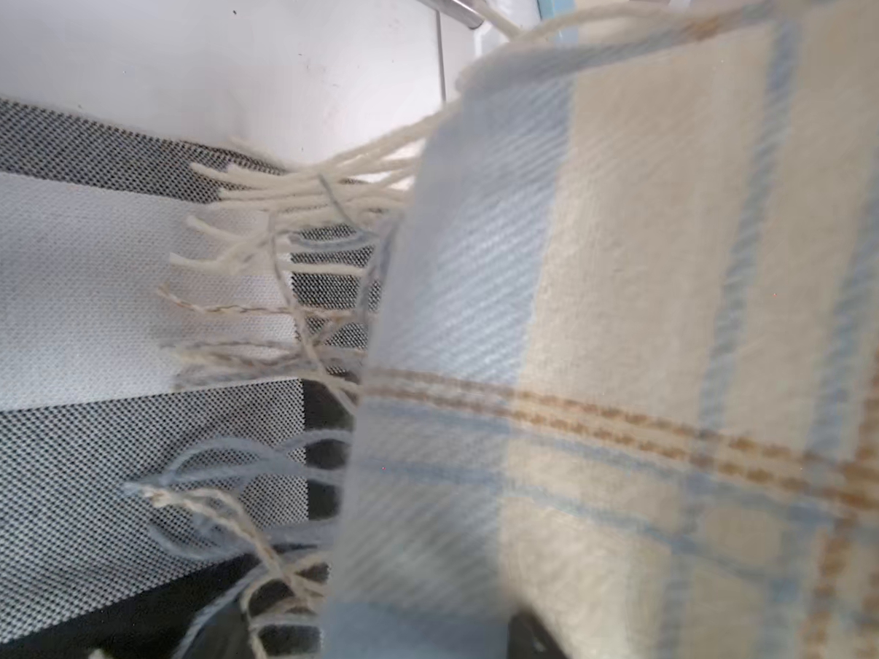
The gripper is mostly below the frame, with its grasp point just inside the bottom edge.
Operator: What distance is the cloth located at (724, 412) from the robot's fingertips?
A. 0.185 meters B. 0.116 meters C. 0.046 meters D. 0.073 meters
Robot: D. 0.073 meters
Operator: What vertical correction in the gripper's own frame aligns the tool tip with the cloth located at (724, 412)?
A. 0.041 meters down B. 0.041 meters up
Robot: B. 0.041 meters up
